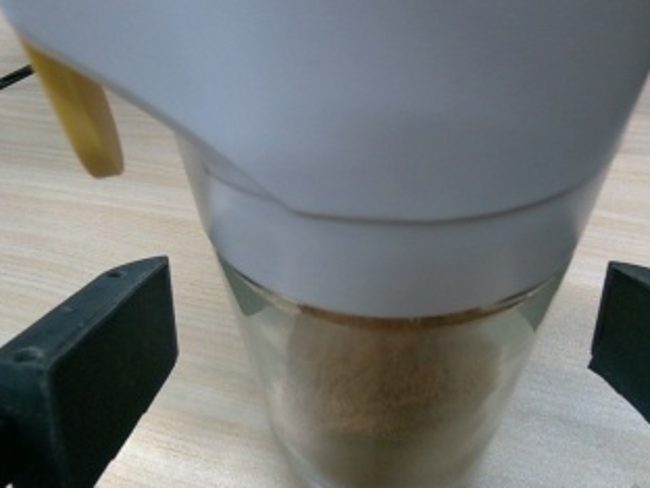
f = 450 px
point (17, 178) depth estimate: 293 mm
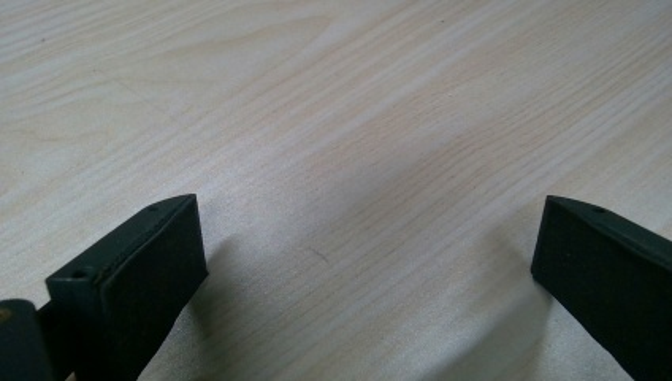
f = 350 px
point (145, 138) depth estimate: 163 mm
